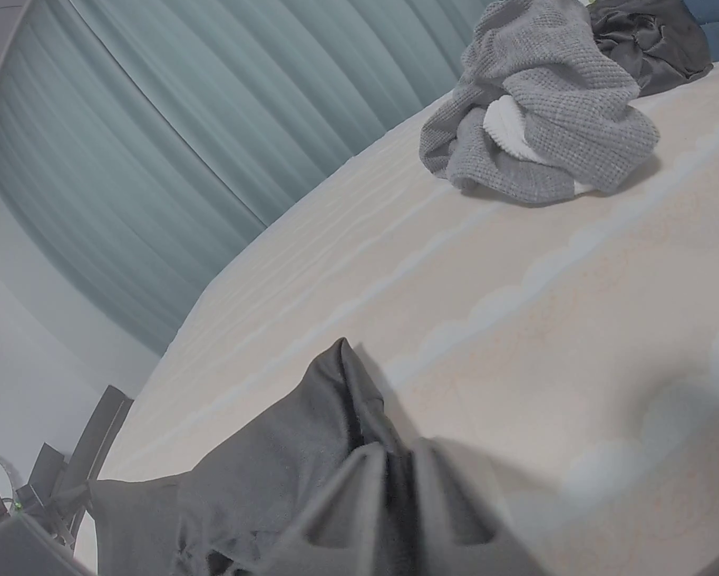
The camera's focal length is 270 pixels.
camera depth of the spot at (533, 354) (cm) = 8.3
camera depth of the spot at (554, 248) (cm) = 10.6
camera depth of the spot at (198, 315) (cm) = 76.6
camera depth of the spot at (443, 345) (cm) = 11.4
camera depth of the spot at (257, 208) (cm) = 139.2
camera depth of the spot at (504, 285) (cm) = 11.3
